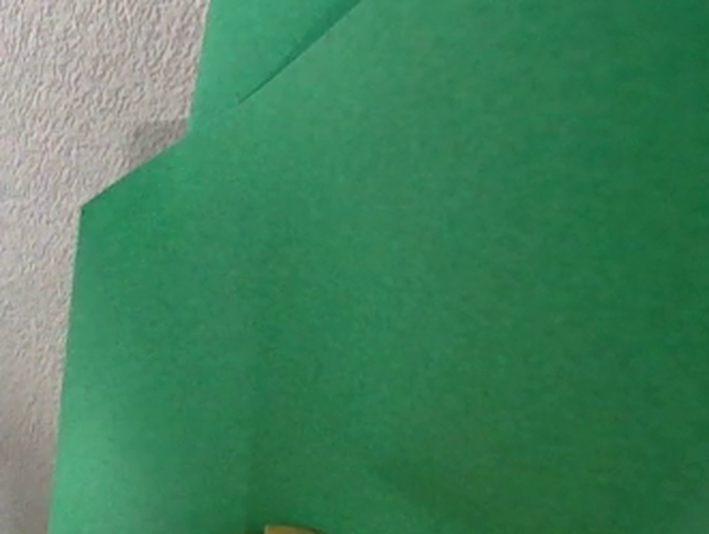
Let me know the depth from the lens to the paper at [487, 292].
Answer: It's 6.8cm away.
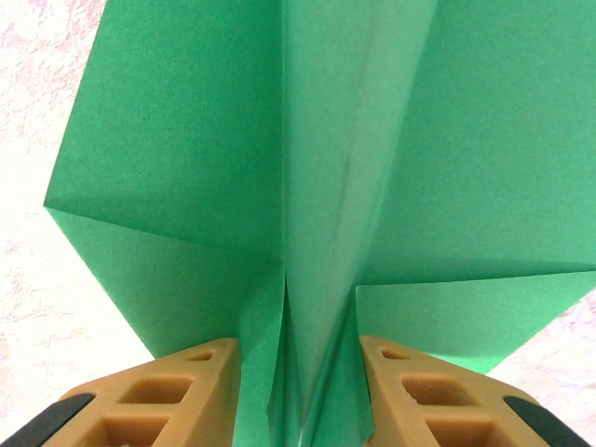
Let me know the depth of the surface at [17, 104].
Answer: It's 10.1cm away.
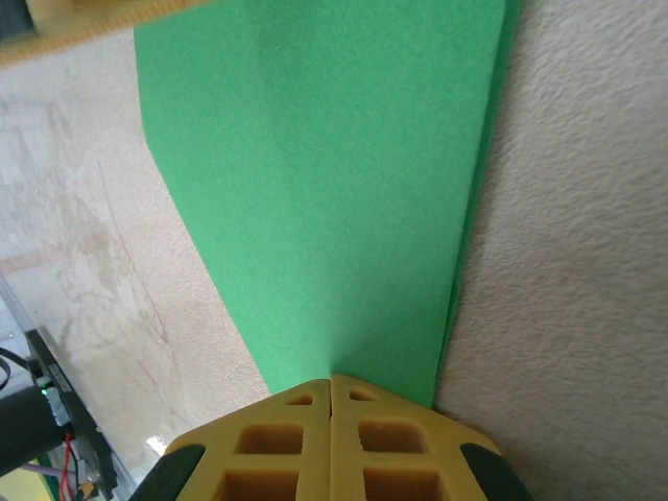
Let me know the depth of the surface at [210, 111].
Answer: It's 9.8cm away.
